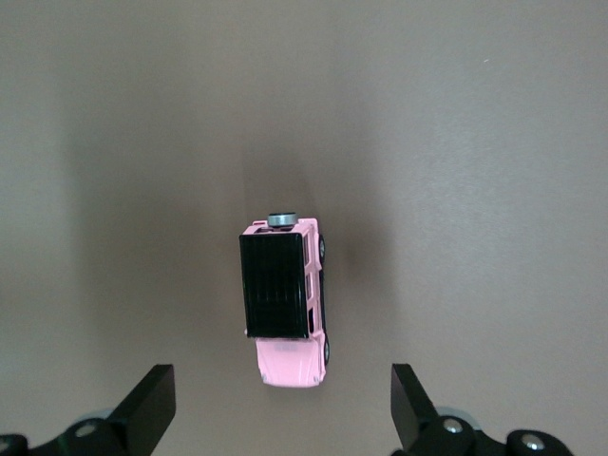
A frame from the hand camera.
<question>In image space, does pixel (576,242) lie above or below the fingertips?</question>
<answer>Pixel (576,242) appears above the fingertips in the image.</answer>
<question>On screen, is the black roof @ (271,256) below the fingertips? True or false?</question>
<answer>False.</answer>
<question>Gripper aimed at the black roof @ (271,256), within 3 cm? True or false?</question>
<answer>false</answer>
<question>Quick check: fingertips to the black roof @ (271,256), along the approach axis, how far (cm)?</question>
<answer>It's 7.6 cm.</answer>
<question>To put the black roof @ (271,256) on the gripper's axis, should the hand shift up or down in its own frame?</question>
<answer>It's up.</answer>
